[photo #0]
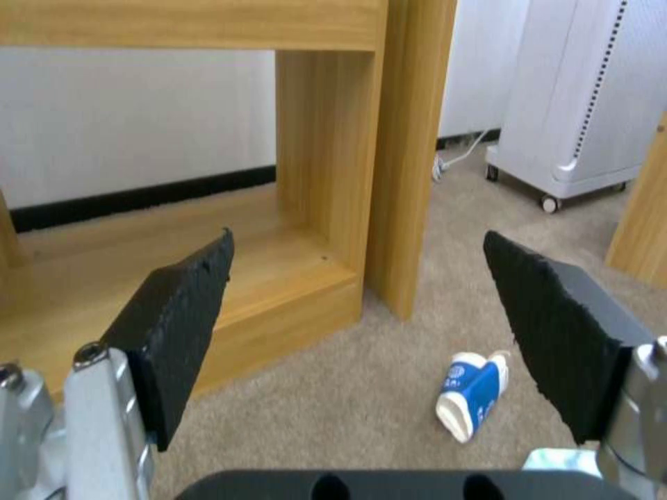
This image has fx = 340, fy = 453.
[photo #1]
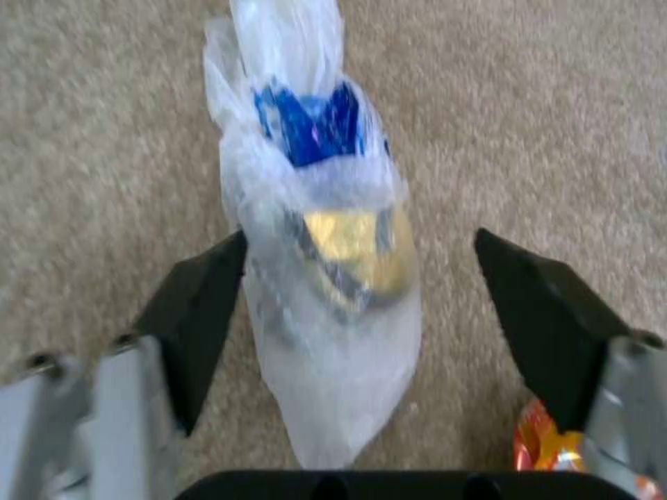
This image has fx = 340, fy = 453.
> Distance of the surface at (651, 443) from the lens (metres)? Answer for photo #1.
0.064 meters
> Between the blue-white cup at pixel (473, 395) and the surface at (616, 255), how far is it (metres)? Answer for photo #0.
0.715 meters
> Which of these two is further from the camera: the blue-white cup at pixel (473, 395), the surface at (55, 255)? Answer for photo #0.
The surface at (55, 255)
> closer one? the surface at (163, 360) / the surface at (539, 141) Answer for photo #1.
The surface at (163, 360)
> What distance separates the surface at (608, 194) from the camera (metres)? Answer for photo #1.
0.213 meters
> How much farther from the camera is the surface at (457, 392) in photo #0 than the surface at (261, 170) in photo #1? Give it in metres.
0.398 meters
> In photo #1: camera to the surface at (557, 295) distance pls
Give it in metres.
0.089 meters
